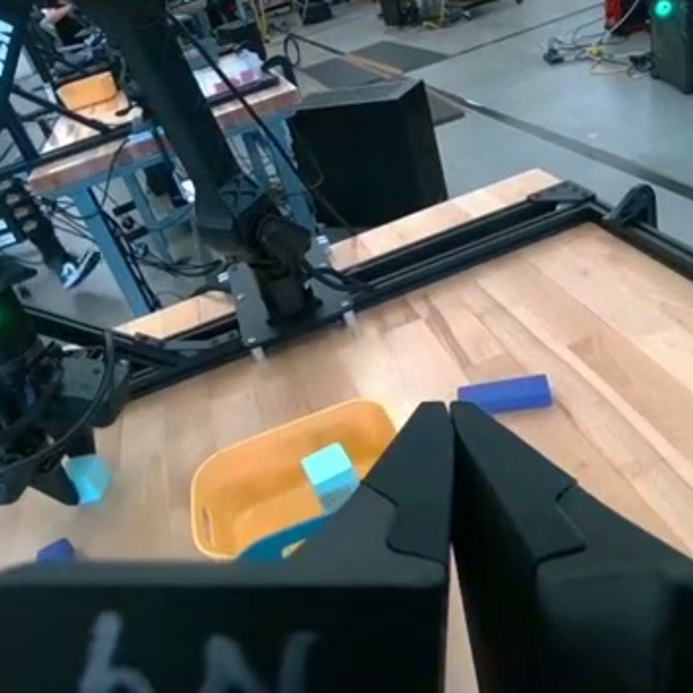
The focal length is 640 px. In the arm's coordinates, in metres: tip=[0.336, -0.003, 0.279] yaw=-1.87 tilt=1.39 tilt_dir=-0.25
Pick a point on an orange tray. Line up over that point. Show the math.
Orange tray: at (254, 497)
Spot straight below the gripper: below the picture
Gap right in the picture ≈ -0.186 m
Gap up in the picture ≈ 0.272 m
Picture right, in the arm's axes = (cos(yaw), sin(yaw)) = (cos(-1.87), sin(-1.87)) = (-0.295, -0.956)
Picture up, in the arm's axes = (-sin(yaw), cos(yaw)) = (0.956, -0.295)
Move = gap right × picture right + gap up × picture up = -0.186 × (-0.295, -0.956) + 0.272 × (0.956, -0.295) = (0.315, 0.098) m
Target = tip + move = (0.336, -0.003) + (0.315, 0.098) = (0.651, 0.095) m
Length of the move = √(0.315² + 0.098²) = 0.330 m
Lined up before moving (within 0.02 m)? 0.330 ≥ 0.02, so no
